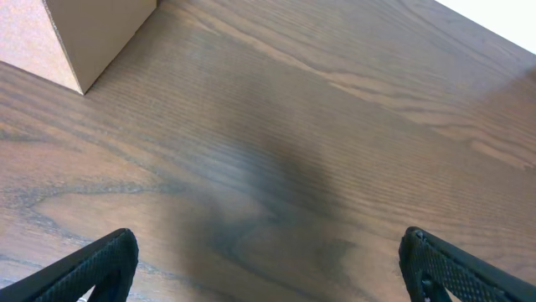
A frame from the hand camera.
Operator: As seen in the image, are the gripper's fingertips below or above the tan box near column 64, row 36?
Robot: Below.
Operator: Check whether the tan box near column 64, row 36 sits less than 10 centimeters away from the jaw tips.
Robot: No.
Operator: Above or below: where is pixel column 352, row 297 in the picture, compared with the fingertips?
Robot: Below.
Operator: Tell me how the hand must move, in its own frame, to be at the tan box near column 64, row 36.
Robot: Left 13.4 centimeters, up 6.5 centimeters and forward 12.0 centimeters.
